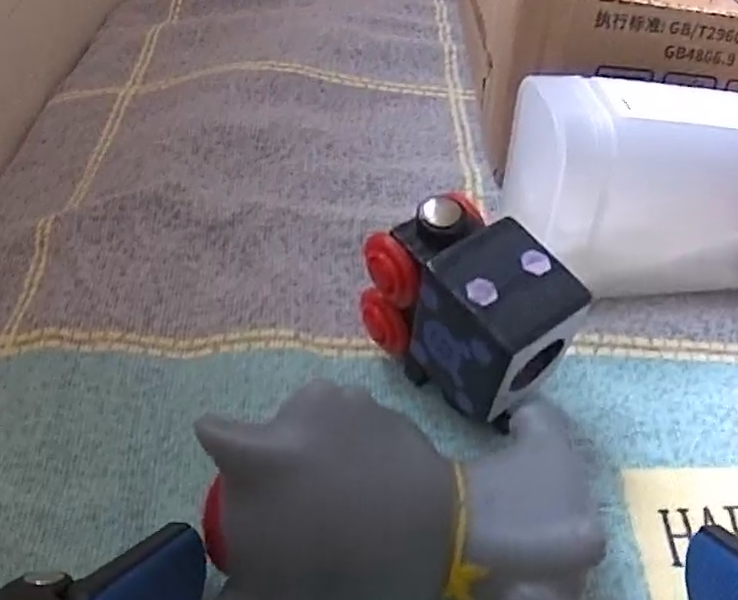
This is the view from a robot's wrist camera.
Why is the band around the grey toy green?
The band around the grey toy is actually yellow, not green.
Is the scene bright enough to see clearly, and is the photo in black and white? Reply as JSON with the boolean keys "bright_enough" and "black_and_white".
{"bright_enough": true, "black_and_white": false}
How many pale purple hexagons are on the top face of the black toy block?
Two hexagons
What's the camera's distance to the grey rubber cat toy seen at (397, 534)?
12.8 centimeters
